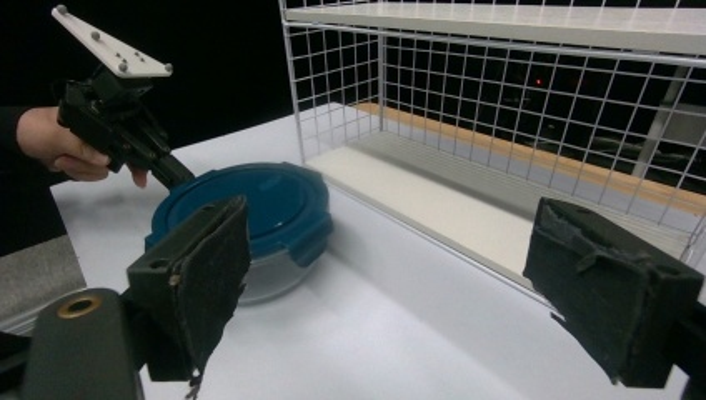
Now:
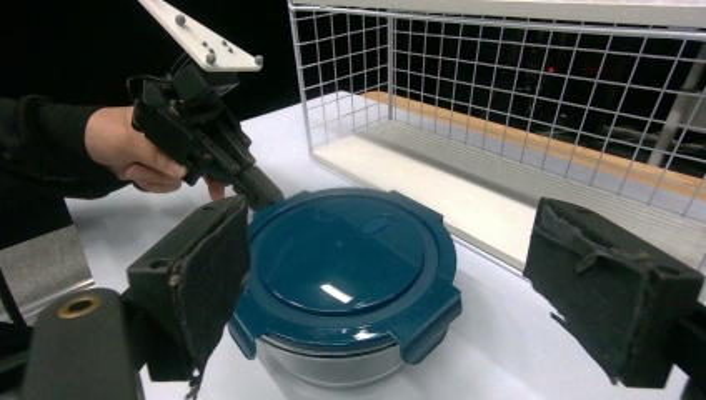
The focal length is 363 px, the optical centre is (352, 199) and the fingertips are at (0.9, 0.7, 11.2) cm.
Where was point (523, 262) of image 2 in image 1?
[512, 266]
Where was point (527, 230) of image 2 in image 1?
[512, 237]
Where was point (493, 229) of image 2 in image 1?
[479, 236]
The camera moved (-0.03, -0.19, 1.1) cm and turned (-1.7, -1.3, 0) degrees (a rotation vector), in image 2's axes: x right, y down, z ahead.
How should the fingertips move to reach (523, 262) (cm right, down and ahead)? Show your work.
In image 1: (512, 266)
Lens distortion: small
Without the rotation = (512, 266) rotated by (1.7, 1.3, 0) degrees = (521, 256)
Shift in y = 256 - 262 = -6 px, too small to triangulate
Depth ≈ 29.1 cm
Right of the camera = (x - centre x) · depth / focal length = (523 - 352) · 29.1 / 363 = 13.7 cm
Down from the camera = (y - centre y) · depth / focal length = (262 - 199) · 29.1 / 363 = 5.1 cm
Offset = (right, down, depth) - fingertips = (13.7, 5.1, 29.1) - (0.9, 0.7, 11.2) = (12.8, 4.4, 17.9) cm
Between the fingers? no
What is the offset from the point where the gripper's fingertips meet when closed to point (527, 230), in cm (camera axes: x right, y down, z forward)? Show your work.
In image 1: (512, 237)
Lens distortion: small
Without the rotation = (512, 237) rotated by (1.7, 1.3, 0) degrees = (521, 226)
Shift in x = 521 - 527 = -6 px, too small to triangulate
Depth ≈ 32.6 cm
Right of the camera = (x - centre x) · depth / focal length = (527 - 352) · 32.6 / 363 = 15.7 cm
Down from the camera = (y - centre y) · depth / focal length = (230 - 199) · 32.6 / 363 = 2.8 cm
Offset = (right, down, depth) - fingertips = (15.7, 2.8, 32.6) - (0.9, 0.7, 11.2) = (14.8, 2.1, 21.4) cm
Between the fingers? no
